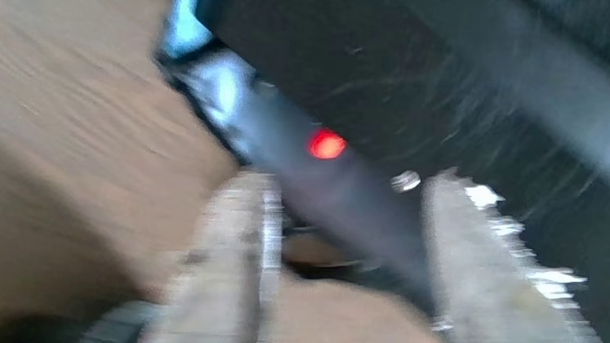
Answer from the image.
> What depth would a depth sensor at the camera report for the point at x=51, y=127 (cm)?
57.7
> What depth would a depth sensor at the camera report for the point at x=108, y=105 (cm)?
52.7
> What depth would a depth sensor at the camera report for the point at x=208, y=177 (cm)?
49.7
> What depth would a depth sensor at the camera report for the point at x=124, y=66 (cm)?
50.1
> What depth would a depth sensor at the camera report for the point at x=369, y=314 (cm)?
46.2
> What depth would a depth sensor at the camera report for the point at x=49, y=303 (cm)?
70.4
